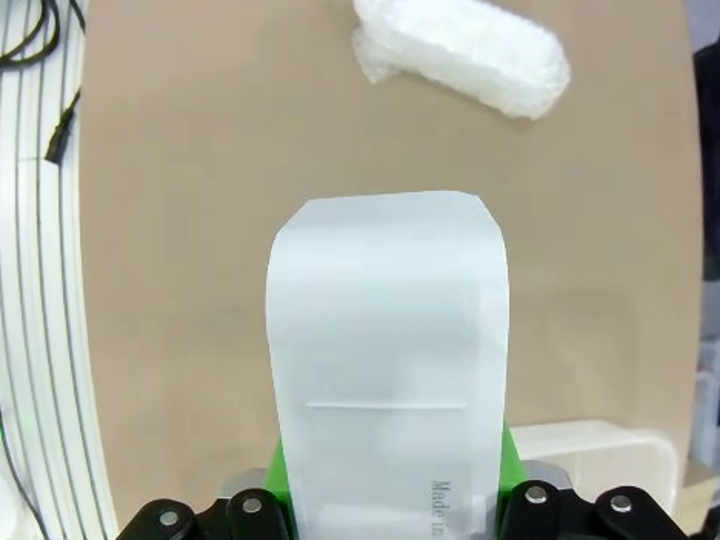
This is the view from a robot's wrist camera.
the surface at [159, 277] → the surface at [54, 76] length:
12.2 inches
more distant: the surface at [159, 277] or the surface at [694, 503]:
The surface at [694, 503]
the surface at [330, 22] depth:
17.9 inches
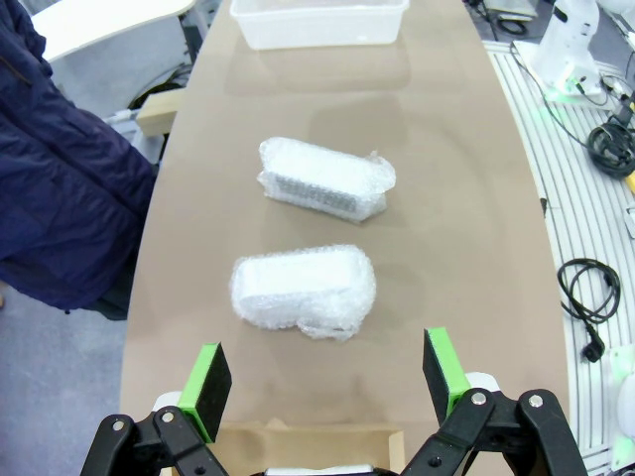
the surface at [295, 50] → the surface at [380, 352] length:
22.3 inches
more distant: the surface at [510, 172] or the surface at [380, 352]:
The surface at [510, 172]
the surface at [62, 451] depth:
48.0 inches
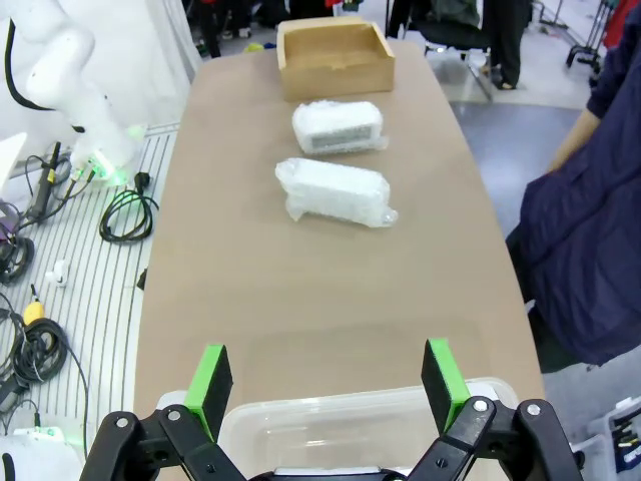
the surface at [290, 354] → the surface at [97, 247] length:
23.1 inches
more distant: the surface at [235, 326] or the surface at [214, 38]:
The surface at [214, 38]
the surface at [527, 342] depth:
18.4 inches
